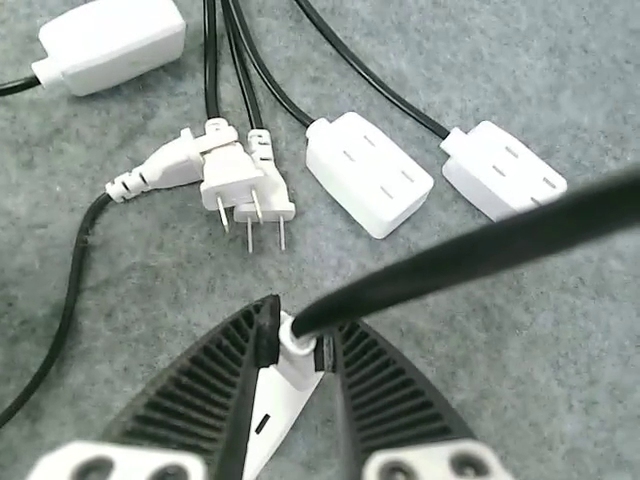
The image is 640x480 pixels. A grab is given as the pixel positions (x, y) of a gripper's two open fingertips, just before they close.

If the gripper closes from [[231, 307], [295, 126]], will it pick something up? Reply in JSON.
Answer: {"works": false, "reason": "slips"}

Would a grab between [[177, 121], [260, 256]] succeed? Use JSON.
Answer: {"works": true}

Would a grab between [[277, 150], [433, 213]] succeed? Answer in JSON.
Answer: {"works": true}

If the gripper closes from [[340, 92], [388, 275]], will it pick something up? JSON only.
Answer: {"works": true}

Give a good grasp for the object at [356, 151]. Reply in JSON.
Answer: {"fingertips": [[313, 211], [396, 141]]}

